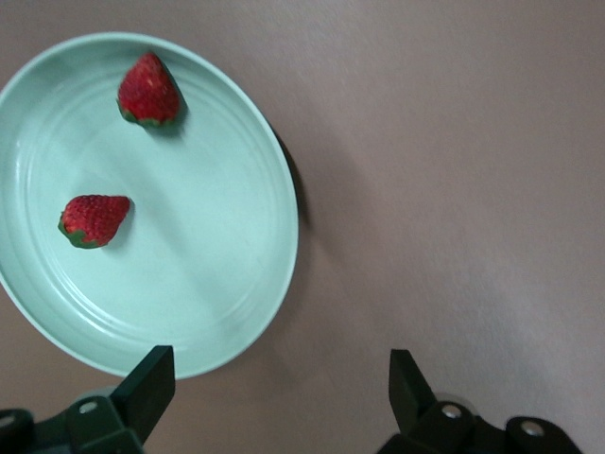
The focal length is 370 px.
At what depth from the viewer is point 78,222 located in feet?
0.667

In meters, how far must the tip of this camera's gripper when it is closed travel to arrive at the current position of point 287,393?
0.096

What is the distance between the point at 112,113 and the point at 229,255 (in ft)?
0.361

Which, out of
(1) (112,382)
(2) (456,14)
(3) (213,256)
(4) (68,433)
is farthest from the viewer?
(1) (112,382)

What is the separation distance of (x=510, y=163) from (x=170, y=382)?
19.9cm

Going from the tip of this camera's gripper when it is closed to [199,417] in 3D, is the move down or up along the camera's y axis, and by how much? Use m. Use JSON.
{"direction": "down", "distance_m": 0.072}

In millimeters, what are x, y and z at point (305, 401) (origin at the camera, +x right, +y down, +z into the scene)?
(0, 115, 246)

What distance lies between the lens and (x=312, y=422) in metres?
0.249

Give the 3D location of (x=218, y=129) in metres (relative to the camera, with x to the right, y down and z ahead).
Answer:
(-0.050, -0.059, 0.211)

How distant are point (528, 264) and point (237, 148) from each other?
0.179 meters

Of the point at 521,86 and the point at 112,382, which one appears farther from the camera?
the point at 112,382

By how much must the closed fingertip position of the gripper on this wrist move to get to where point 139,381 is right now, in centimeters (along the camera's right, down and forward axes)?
(-4.5, -1.2, -4.3)

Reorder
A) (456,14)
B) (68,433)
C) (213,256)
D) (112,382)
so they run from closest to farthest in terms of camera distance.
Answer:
(68,433) → (456,14) → (213,256) → (112,382)

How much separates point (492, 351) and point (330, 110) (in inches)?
6.80

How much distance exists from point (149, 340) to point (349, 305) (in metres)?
0.134

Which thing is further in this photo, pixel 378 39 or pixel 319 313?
pixel 319 313

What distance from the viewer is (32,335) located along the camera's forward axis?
269mm

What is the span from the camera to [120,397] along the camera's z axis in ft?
0.376

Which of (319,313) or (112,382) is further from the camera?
(112,382)

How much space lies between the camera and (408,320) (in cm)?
22.4

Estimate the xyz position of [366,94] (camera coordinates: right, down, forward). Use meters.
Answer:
(0.033, -0.075, 0.200)

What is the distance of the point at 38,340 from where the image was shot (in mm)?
269

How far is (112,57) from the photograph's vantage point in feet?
0.653

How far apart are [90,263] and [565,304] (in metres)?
0.294

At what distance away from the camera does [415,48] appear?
19.2 centimetres

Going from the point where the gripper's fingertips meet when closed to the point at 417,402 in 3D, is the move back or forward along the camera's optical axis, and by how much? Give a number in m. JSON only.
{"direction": "back", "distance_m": 0.049}

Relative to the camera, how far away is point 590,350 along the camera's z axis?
0.212 m
